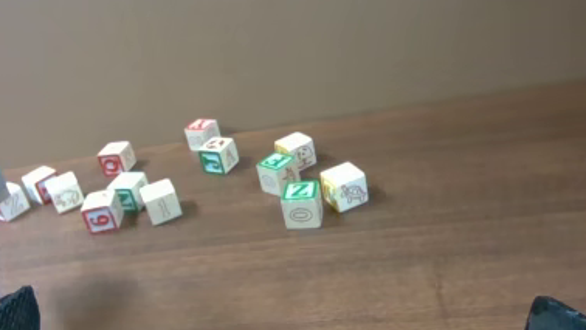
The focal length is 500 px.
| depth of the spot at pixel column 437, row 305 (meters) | 0.337 |
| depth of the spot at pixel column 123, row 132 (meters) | 0.651 |
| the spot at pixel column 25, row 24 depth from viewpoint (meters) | 0.580 |
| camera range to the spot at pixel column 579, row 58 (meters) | 0.586 |
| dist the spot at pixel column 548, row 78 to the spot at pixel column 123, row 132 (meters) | 0.532 |
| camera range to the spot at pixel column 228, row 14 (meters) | 0.571 |
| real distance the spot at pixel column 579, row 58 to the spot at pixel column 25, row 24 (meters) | 0.655 |
